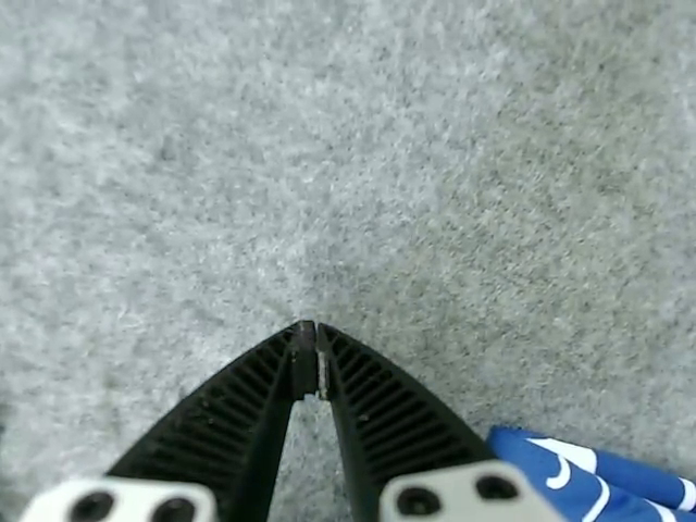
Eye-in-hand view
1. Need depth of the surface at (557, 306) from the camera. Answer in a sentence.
In camera coordinates, the surface at (557, 306) has a depth of 14.2 centimetres.
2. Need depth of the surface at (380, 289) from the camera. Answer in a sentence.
In camera coordinates, the surface at (380, 289) has a depth of 13.4 centimetres.
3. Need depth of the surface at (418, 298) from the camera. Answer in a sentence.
In camera coordinates, the surface at (418, 298) has a depth of 13.6 centimetres.
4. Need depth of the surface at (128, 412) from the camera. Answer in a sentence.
In camera coordinates, the surface at (128, 412) has a depth of 13.4 centimetres.
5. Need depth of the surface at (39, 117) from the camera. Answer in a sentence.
In camera coordinates, the surface at (39, 117) has a depth of 11.7 centimetres.
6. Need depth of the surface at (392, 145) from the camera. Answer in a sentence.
In camera coordinates, the surface at (392, 145) has a depth of 12.6 centimetres.
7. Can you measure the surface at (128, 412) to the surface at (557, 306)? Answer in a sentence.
The surface at (128, 412) and the surface at (557, 306) are 12.2 centimetres apart.
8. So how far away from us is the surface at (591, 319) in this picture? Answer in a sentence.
The distance from the camera to the surface at (591, 319) is 14.4 centimetres.
